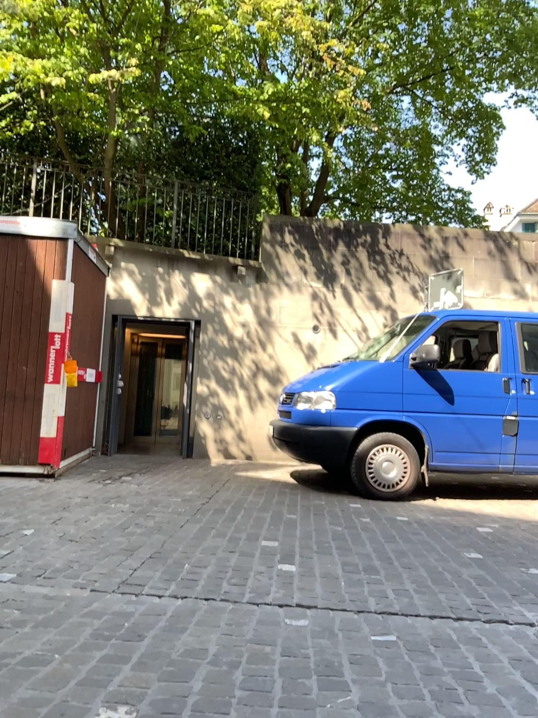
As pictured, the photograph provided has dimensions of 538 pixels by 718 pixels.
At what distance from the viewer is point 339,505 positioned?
4867mm

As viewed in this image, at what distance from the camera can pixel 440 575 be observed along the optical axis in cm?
317

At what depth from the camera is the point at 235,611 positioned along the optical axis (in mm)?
2408

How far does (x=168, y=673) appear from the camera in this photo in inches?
69.3

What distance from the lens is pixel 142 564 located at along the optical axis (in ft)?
9.99

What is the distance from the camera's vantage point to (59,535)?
3.50 m

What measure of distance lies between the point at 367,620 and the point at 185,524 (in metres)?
1.85

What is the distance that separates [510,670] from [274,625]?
2.69 feet

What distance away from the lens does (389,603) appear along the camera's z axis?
2.65 m

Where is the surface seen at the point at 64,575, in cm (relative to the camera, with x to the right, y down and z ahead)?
(-95, 100, 277)

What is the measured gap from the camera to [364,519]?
441 centimetres

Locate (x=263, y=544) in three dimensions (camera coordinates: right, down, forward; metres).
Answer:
(-0.04, 1.12, 3.59)

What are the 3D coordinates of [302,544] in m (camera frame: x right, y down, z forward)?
(0.20, 1.13, 3.64)

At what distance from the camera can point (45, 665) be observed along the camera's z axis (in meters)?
1.78
